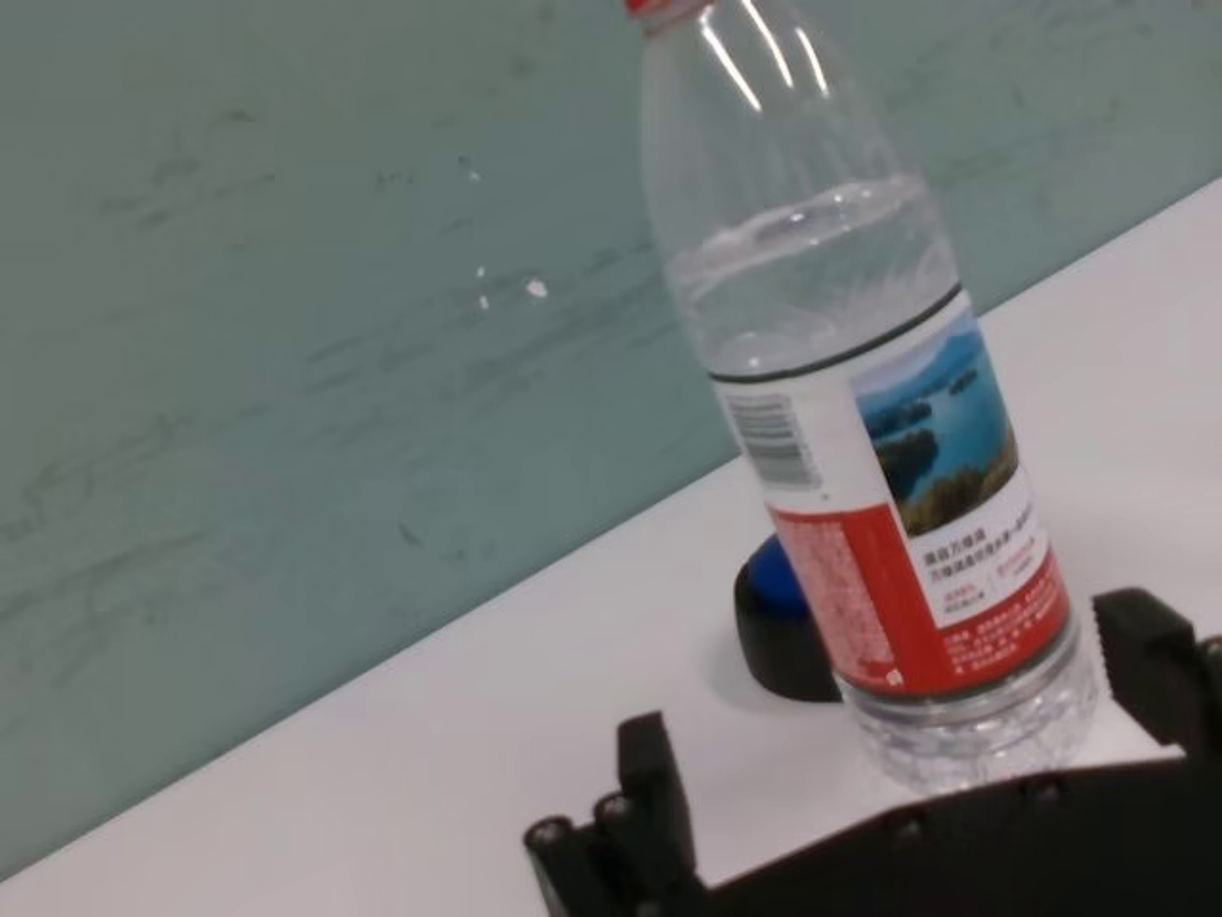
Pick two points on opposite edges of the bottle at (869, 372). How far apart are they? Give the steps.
True size ≈ 6.0 cm
Edge pixels: (731, 425), (978, 332)
Apparent size = √((978 - 731)² + (425 - 332)²) = 264 px
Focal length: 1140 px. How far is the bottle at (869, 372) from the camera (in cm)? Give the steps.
Distance = focal length × true size / apparent size = 1140 × 6.0 / 264 = 25.9 cm
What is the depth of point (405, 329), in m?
0.52
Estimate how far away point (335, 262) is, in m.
0.50
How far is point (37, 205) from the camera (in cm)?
45.2
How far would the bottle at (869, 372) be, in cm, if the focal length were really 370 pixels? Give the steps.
Distance = focal length × true size / apparent size = 370 × 6.0 / 264 = 8.4 cm
